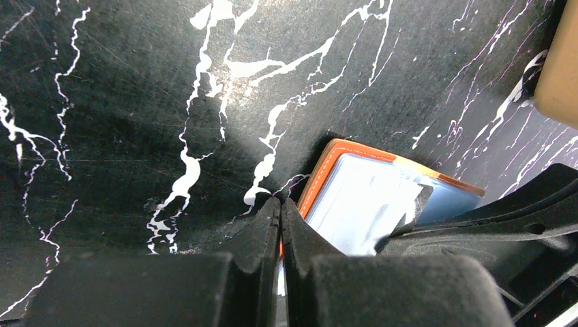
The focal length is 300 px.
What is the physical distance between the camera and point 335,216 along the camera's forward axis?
6.12 inches

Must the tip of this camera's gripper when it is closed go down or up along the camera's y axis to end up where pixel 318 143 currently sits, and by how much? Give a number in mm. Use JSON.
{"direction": "up", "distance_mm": 29}

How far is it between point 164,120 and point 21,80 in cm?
3.8

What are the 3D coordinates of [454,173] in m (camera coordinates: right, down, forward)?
(0.133, 0.005, 0.226)

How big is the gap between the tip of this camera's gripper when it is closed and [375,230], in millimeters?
69

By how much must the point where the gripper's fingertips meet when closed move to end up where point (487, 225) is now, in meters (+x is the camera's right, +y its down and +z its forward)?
(0.118, 0.016, 0.016)

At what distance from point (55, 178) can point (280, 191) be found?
9.0 centimetres

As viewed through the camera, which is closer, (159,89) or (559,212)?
(159,89)

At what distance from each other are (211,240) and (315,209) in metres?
0.054

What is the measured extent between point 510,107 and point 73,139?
0.843ft

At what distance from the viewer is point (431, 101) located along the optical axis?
0.530 feet

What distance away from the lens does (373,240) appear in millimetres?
184

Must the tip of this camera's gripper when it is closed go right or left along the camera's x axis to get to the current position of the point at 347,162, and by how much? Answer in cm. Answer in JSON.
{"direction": "right", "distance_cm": 3.3}

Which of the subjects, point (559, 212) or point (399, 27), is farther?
point (559, 212)

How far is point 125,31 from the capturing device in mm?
81

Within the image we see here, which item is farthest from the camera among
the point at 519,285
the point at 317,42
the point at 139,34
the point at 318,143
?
the point at 519,285

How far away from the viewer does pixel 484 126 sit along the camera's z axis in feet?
0.676

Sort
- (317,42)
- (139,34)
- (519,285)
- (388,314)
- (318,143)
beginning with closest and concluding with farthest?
(388,314)
(139,34)
(317,42)
(318,143)
(519,285)

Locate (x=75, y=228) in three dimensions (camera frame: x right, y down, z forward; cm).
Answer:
(-7.7, 2.3, 10.8)

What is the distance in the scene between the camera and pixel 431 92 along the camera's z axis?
6.22 inches

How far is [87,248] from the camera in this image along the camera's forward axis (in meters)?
0.114

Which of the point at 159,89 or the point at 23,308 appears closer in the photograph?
the point at 159,89

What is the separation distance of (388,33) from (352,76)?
0.073 ft

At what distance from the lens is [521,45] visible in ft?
0.562

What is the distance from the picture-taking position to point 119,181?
0.345 feet

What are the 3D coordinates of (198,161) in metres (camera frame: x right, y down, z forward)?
(-0.034, -0.002, 0.116)

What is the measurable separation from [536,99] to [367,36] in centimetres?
16.2
